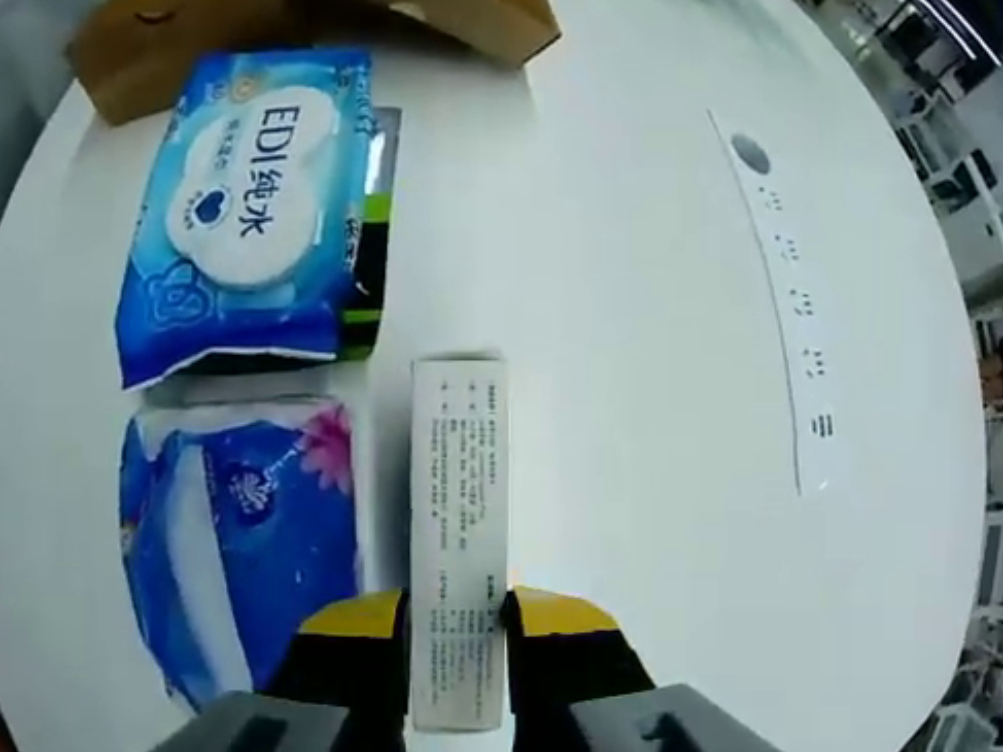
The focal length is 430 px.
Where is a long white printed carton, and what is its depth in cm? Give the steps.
Location: (460, 514)
Endpoints: (410, 543), (507, 543)
Span in the image = 507 - 410 = 97 px
Physical span ≈ 2.7 cm
Distance from the camera = focal length * physical span / span in the image = 430 * 2.7 / 97 = 12.0 cm
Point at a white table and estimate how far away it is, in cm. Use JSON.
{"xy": [620, 328], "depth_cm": 20.0}
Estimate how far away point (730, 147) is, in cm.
23.9
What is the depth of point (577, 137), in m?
0.219
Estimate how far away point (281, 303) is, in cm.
14.8
